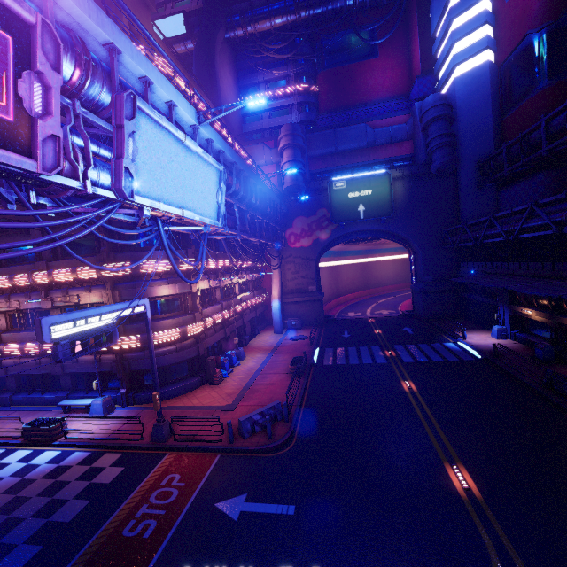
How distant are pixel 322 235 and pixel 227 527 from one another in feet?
105

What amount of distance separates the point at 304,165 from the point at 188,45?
29.9 m

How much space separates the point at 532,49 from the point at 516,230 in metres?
18.4

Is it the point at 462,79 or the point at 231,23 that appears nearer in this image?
the point at 462,79

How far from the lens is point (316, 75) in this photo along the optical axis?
46562 mm

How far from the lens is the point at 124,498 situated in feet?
36.1

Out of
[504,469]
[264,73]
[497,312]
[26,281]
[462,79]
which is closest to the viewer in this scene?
[504,469]

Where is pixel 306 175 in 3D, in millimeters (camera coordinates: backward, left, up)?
(-34938, -2893, 13265)

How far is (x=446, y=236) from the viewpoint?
34.3 meters

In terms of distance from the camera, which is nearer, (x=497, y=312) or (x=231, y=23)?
(x=497, y=312)

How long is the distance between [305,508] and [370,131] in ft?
130

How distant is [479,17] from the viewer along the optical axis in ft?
97.6

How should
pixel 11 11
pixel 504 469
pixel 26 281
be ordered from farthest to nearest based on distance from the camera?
pixel 26 281 > pixel 504 469 > pixel 11 11

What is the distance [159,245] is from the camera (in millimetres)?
19625

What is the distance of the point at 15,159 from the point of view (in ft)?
17.8

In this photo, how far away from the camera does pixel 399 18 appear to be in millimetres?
39531

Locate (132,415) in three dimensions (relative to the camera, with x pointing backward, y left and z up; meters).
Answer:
(-17.48, 9.32, -8.11)

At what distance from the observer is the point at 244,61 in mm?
46781

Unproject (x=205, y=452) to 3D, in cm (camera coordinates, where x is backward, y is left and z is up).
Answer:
(-1338, 366, -796)

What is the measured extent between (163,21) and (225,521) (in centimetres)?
6006

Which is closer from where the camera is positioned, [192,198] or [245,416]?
[192,198]

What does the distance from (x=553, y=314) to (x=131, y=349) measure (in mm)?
28594

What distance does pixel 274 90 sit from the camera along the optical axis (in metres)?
45.6
